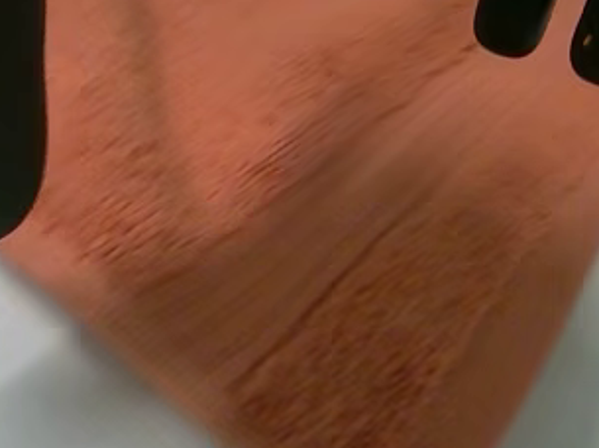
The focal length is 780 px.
Which one is deeper in the image, point (468, 411) or point (586, 103)? -> Point (586, 103).
Tell me if point (419, 419) is beyond 10cm from the camera. Answer yes or no. -> Yes.
Measure point (99, 437) to point (468, 411), straight line. -> About 7.5cm.
